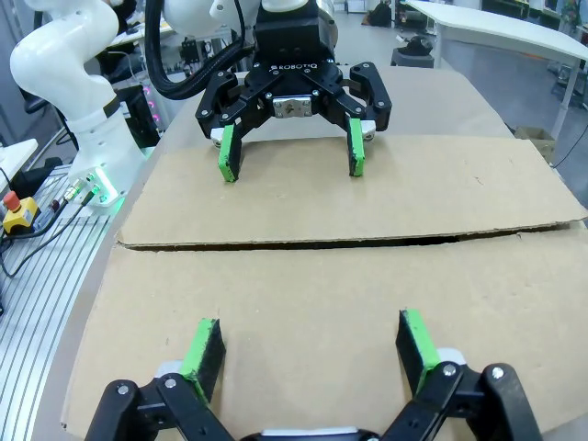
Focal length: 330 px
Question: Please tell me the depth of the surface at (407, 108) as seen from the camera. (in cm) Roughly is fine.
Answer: 51cm.

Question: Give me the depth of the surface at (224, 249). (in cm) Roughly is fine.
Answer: 20cm.

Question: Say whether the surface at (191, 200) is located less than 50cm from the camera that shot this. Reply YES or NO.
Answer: YES.

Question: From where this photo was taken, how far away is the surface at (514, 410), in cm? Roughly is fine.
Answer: 7cm.

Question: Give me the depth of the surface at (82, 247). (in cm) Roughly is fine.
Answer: 56cm.

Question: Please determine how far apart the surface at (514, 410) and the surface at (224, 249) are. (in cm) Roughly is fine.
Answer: 18cm.

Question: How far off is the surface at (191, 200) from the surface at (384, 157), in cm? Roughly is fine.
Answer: 15cm.

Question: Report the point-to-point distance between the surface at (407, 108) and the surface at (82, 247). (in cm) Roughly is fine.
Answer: 65cm.

